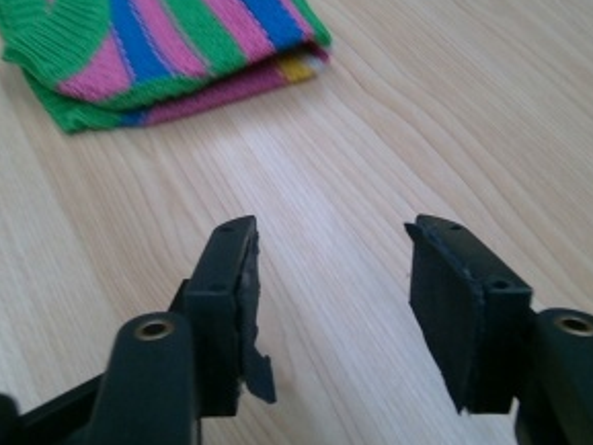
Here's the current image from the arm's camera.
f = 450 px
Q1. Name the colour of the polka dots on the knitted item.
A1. The knitted item has stripes, not polka dots.

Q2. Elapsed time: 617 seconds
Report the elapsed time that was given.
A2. The elapsed time given is 617 seconds.

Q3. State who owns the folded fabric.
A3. Can't tell from the photo.

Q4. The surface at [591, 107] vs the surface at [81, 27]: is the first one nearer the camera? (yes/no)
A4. no

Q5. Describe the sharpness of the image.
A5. Somewhat soft and grainy.

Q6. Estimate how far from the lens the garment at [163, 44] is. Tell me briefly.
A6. Depth: 188 millimeters.

